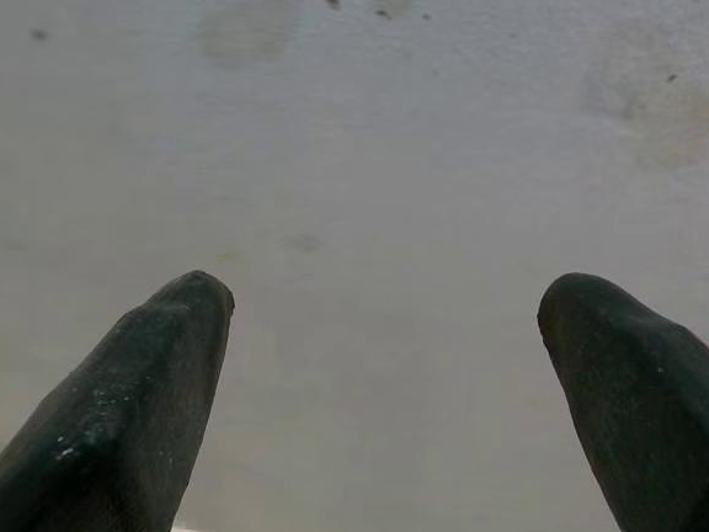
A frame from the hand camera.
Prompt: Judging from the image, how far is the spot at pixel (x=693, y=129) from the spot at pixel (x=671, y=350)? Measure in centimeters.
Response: 31

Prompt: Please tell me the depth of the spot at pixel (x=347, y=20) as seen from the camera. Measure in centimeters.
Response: 32

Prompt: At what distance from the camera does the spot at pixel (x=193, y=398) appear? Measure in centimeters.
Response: 8

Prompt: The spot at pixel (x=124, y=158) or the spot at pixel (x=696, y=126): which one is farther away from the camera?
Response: spot at pixel (x=124, y=158)

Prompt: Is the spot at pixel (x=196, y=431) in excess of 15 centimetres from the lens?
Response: no

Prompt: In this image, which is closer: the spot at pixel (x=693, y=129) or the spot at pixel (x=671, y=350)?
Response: spot at pixel (x=671, y=350)

